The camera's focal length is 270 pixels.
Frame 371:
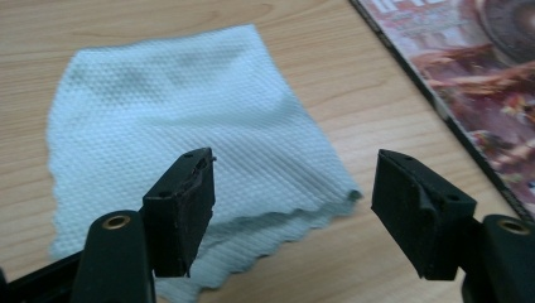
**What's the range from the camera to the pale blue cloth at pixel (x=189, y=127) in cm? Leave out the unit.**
14.8

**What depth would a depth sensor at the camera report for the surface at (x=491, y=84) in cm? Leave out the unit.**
17.3

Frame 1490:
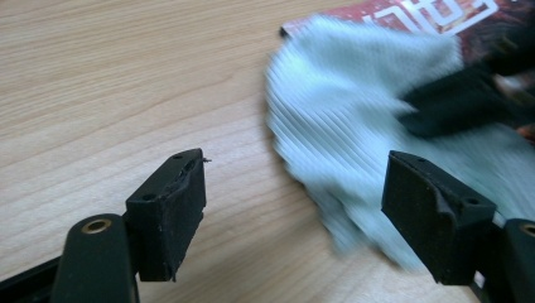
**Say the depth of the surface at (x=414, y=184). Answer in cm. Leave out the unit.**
7.8

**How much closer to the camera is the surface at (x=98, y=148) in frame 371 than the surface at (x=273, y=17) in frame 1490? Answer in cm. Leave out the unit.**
3.7

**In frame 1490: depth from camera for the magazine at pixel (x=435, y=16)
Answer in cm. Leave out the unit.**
19.8

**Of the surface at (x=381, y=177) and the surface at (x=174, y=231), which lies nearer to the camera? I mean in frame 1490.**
surface at (x=174, y=231)

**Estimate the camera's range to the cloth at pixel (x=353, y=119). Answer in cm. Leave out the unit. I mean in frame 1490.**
12.2

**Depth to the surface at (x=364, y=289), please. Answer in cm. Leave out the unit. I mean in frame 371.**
11.9

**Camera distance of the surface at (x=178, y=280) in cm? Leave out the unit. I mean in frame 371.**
11.7

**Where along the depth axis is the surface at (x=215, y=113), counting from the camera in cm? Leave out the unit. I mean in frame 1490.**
14.1

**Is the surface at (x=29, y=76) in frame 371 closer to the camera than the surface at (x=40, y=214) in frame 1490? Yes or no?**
No

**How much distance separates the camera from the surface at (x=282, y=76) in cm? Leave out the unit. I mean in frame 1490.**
14.5

